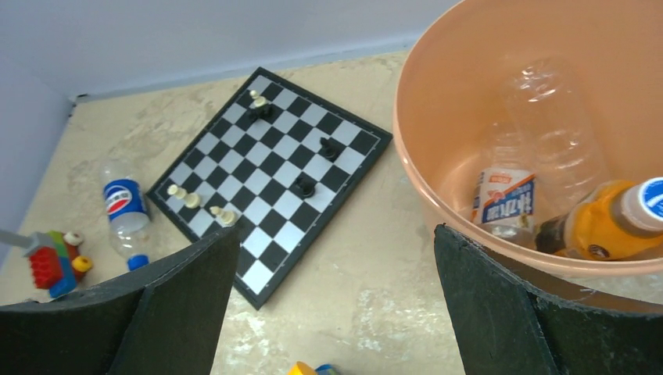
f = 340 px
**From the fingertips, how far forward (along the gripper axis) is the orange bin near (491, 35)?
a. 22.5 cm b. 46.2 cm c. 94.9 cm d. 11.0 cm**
a.

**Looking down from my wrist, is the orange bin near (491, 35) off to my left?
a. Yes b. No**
b.

